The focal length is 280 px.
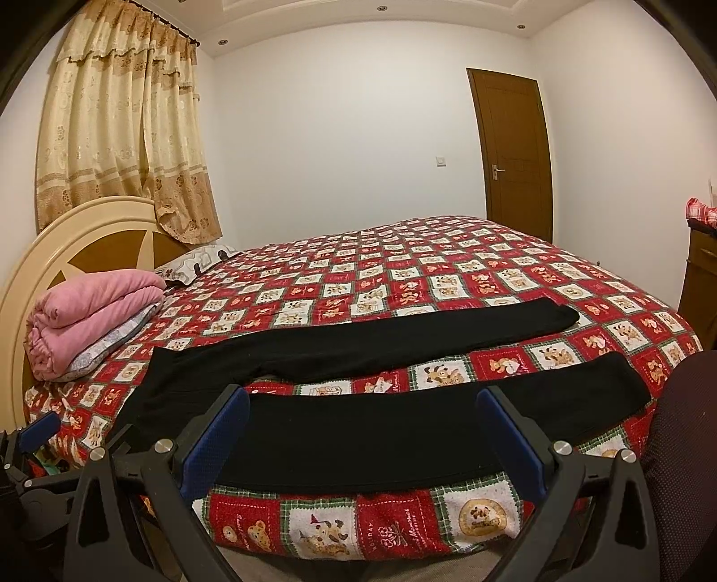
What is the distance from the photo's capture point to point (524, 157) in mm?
2068

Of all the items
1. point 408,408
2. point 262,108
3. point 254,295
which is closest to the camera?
point 408,408

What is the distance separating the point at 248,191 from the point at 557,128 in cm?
311.3

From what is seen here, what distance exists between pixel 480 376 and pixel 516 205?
2.610 m

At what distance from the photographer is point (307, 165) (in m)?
2.096

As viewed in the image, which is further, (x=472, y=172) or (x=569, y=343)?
(x=472, y=172)

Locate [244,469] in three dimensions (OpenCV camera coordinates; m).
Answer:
(-0.134, 0.184, 0.256)

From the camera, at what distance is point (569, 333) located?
372 millimetres

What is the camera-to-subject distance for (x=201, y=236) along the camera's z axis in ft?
5.109

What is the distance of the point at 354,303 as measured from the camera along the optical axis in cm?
62.8

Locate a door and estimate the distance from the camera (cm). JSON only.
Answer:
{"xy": [516, 152], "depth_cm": 205.8}

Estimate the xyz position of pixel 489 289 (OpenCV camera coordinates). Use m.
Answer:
(0.292, -0.043, 0.581)

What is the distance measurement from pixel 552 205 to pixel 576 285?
254.1 cm

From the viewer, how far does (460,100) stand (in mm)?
1897

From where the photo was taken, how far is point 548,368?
32.0cm

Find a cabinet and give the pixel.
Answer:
(699, 278)

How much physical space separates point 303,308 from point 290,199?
6.194 feet

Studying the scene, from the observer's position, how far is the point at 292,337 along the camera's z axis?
0.488m

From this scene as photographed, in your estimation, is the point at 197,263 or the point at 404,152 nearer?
the point at 197,263
